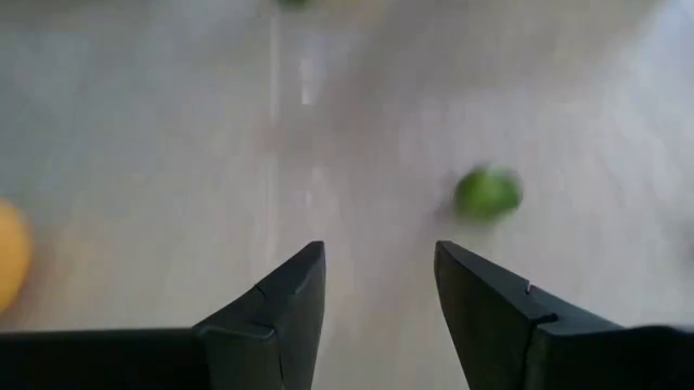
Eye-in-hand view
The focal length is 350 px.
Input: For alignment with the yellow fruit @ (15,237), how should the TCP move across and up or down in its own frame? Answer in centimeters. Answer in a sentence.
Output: The gripper should go 18.1 centimetres to the left and 2.6 centimetres down.
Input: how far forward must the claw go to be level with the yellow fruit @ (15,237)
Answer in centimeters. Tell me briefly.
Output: About 6.0 centimetres.
